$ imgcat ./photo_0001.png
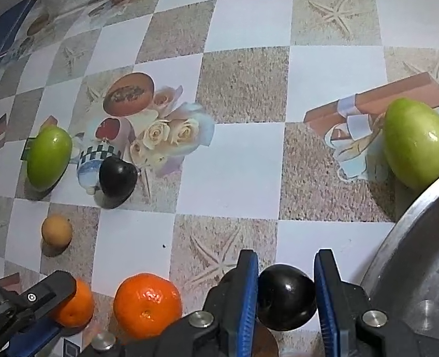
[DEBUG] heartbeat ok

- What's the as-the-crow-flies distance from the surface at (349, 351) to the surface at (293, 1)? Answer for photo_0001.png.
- roughly 24.7 cm
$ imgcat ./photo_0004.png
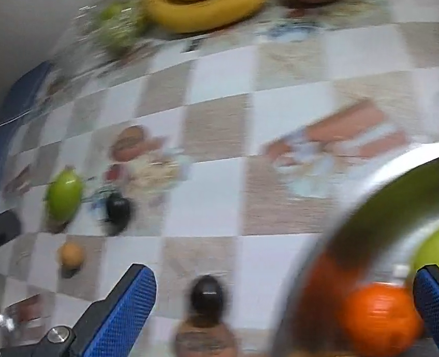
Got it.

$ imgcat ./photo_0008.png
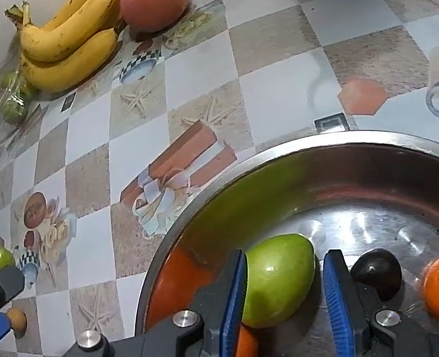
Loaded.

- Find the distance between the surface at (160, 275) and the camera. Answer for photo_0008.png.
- roughly 17.9 cm
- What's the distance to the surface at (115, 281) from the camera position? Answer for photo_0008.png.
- roughly 23.5 cm
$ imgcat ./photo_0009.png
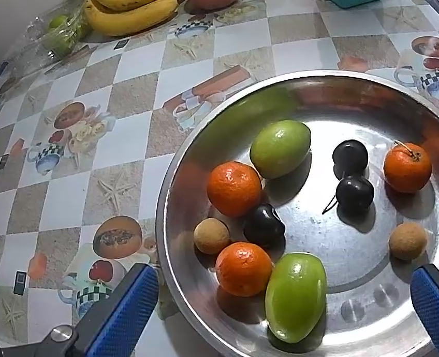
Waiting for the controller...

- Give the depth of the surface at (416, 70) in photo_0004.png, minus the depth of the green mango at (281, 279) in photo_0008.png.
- 5.8 cm
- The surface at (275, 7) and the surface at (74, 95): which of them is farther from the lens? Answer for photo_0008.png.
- the surface at (74, 95)
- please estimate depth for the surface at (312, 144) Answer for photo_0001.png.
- roughly 18.6 cm
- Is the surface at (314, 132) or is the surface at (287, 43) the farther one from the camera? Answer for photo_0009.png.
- the surface at (287, 43)
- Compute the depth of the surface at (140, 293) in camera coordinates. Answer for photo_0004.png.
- roughly 10.3 cm
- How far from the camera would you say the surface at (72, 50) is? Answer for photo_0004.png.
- roughly 42.5 cm
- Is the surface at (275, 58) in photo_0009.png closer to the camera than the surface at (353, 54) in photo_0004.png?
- nope
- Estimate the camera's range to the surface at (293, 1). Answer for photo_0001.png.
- roughly 22.4 cm
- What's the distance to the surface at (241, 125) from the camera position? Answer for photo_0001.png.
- roughly 20.7 cm
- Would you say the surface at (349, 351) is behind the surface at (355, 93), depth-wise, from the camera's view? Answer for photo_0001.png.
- nope
